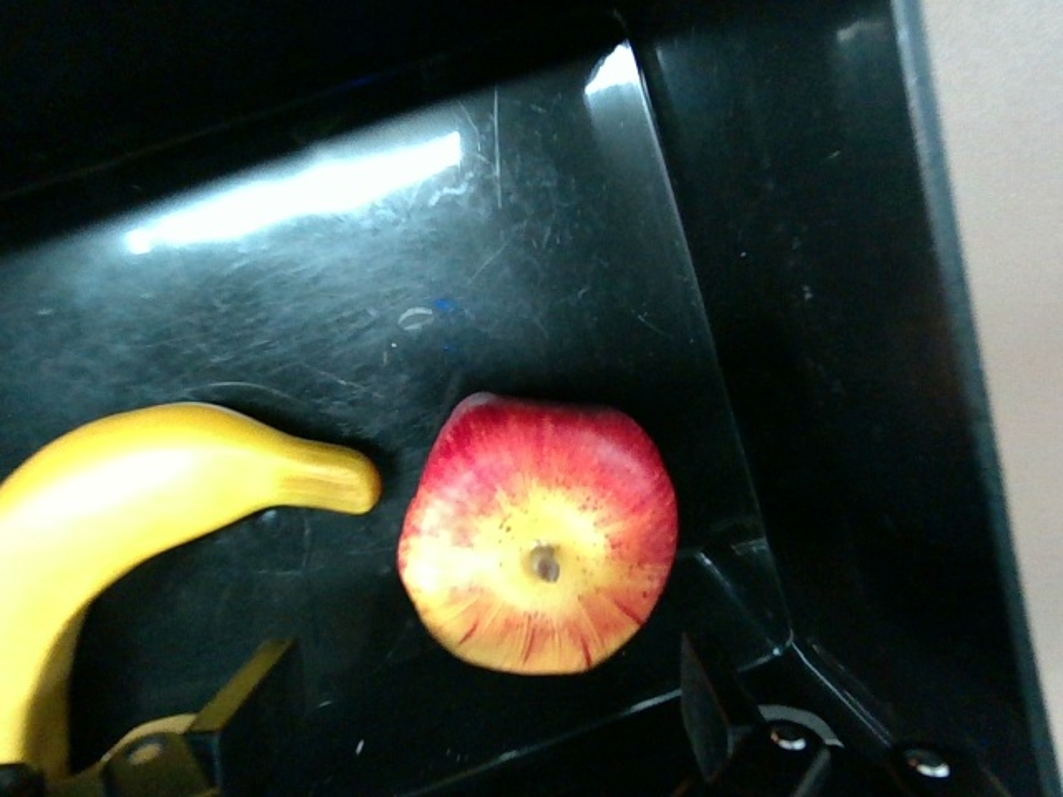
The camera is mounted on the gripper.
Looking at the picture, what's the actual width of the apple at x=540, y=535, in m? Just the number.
0.061
